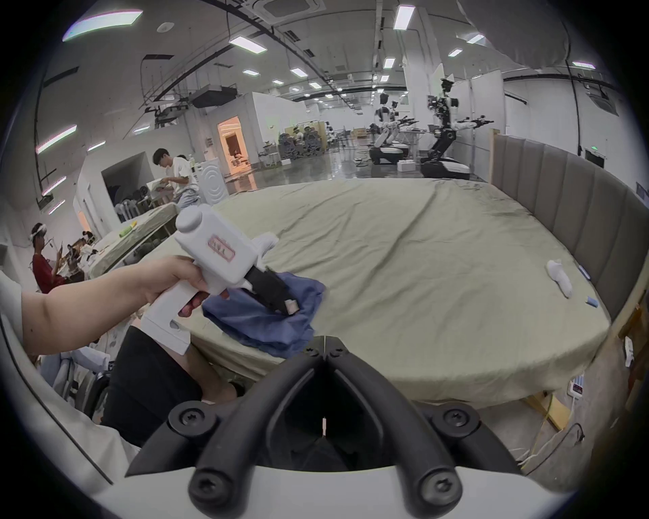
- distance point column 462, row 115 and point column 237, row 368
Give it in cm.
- 363 cm
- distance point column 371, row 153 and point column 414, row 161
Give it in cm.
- 96 cm
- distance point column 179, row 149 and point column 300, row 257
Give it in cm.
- 858 cm
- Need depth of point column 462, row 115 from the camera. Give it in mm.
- 1845 mm
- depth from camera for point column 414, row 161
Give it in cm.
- 307 cm
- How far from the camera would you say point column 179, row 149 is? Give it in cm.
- 534 cm
